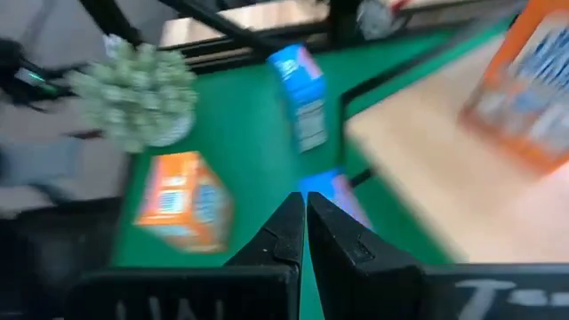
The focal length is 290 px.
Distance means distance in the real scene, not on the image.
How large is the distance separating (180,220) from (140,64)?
0.721ft

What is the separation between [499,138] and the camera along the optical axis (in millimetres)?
218

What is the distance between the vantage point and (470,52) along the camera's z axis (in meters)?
0.276

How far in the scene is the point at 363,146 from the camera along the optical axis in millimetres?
242

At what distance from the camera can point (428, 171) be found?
220 millimetres

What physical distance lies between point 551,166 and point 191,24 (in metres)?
0.645

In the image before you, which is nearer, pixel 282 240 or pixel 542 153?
pixel 282 240

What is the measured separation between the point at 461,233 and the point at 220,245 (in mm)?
259

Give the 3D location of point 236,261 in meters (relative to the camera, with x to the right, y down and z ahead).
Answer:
(-0.010, 0.021, 0.059)

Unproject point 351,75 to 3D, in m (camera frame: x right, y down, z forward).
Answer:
(0.114, -0.141, 0.487)

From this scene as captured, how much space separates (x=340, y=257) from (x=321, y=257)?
1.7cm

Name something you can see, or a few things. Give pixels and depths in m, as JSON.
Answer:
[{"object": "blue box", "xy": [337, 190], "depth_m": 0.244}]

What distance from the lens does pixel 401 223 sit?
1.150ft

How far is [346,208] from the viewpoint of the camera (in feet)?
0.772

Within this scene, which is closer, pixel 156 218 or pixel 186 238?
pixel 156 218

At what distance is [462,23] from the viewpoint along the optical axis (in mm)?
499

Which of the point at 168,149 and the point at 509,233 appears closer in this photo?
the point at 509,233

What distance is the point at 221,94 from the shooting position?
19.90 inches
